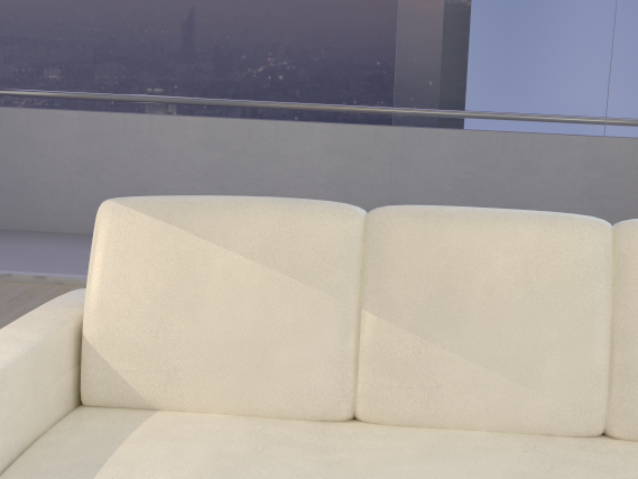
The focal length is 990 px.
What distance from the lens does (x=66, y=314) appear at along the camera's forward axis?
2373mm

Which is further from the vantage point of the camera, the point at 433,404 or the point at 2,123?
the point at 2,123

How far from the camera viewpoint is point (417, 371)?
2.22 m

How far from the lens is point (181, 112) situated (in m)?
9.96

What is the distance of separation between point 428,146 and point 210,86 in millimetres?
5684

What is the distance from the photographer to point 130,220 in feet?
7.76

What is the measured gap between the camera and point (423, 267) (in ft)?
7.39

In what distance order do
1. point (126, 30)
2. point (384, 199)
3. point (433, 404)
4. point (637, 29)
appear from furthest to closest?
point (126, 30) > point (384, 199) > point (637, 29) > point (433, 404)

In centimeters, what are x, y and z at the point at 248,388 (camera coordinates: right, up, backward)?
(-16, -34, -226)

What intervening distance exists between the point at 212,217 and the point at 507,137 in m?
2.63

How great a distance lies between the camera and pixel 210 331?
228 centimetres

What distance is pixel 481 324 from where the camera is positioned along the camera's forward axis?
7.24ft

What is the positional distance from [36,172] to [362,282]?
4285 mm

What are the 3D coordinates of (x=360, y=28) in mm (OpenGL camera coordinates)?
(457, 2284, -10902)

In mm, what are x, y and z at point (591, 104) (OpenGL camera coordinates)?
(1270, 628, -4587)

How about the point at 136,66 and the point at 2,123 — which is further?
the point at 136,66

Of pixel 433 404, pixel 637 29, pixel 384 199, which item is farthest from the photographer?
pixel 384 199

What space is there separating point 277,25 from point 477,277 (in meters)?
8.48

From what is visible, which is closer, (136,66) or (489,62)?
(489,62)

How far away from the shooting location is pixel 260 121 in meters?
5.92

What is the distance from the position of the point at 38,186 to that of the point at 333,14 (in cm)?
530

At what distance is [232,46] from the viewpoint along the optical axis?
10128mm

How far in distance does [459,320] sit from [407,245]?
21 centimetres
